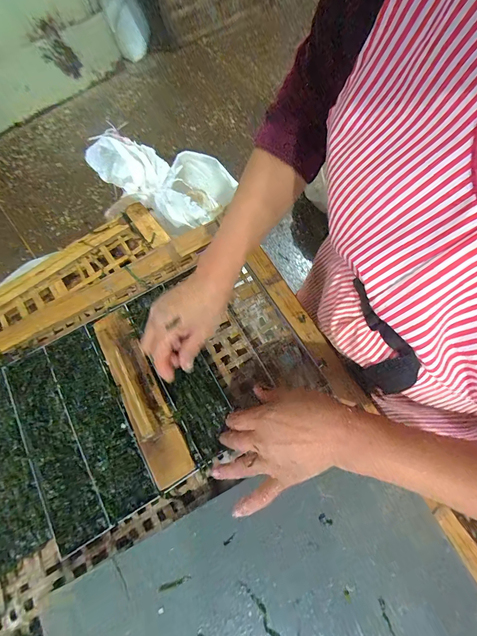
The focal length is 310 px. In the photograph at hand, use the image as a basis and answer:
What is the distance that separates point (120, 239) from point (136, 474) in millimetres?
368

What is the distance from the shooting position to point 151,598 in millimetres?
355

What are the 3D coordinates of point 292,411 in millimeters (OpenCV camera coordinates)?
(55, 92, 323)

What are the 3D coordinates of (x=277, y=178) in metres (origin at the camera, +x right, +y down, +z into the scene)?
(0.044, -0.159, 0.337)

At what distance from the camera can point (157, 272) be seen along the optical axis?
1.605 feet

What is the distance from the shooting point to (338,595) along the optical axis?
0.35 metres

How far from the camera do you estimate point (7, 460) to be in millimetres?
410

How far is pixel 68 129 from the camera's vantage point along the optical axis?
1820 mm

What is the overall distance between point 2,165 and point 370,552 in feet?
7.41

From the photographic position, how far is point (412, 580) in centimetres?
35.7

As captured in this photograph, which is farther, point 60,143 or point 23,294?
point 60,143

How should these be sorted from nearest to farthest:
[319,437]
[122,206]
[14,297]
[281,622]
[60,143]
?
[319,437] < [281,622] < [14,297] < [122,206] < [60,143]

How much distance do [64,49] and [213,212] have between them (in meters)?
1.89

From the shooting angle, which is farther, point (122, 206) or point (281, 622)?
point (122, 206)

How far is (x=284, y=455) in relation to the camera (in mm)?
319

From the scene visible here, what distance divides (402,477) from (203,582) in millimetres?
241

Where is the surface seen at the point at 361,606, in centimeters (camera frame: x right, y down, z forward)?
(13.0, 29.9, 35.2)

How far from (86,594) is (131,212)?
0.52 metres

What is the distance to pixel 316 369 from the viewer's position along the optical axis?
1.409ft

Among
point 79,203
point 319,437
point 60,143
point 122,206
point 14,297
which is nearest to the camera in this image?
point 319,437

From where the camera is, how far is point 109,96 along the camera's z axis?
76.06 inches

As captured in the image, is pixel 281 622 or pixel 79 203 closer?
pixel 281 622

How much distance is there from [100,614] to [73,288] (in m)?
0.41
